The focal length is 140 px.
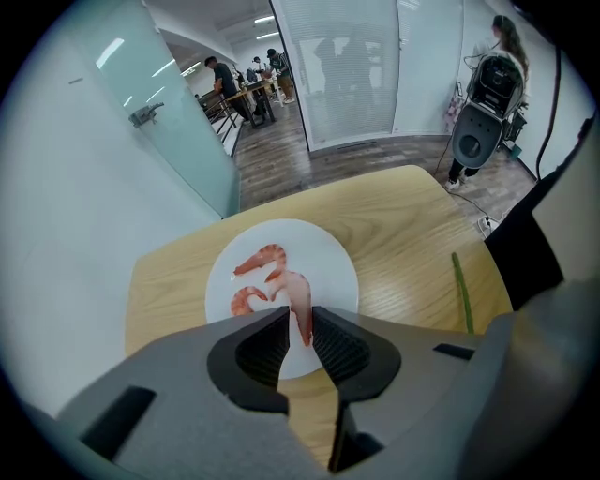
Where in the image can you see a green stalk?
(465, 292)

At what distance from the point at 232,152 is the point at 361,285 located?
8.050 ft

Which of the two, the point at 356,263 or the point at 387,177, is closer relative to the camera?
the point at 356,263

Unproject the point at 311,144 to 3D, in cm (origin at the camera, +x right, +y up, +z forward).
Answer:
(13.6, 105.8, 143.7)

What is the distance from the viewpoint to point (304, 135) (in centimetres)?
172.7

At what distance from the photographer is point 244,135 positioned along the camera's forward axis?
2.222m

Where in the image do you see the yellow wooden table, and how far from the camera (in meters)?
(412, 221), 0.137 meters

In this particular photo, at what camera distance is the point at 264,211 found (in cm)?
18.4

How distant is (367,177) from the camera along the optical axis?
0.585 feet

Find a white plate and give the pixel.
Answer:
[330, 259]

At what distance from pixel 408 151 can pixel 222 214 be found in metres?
2.032

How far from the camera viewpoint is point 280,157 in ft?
5.078

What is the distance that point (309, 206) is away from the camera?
172 mm

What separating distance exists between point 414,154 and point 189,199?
2.198 m

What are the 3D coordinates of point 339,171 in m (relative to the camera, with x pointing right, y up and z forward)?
(0.383, 0.639, 1.253)

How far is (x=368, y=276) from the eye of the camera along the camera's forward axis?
4.84 inches

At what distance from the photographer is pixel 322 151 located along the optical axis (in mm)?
1460

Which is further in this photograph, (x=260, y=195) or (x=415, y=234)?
(x=260, y=195)

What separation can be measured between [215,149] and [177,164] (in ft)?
1.940

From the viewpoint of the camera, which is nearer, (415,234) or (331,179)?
(415,234)
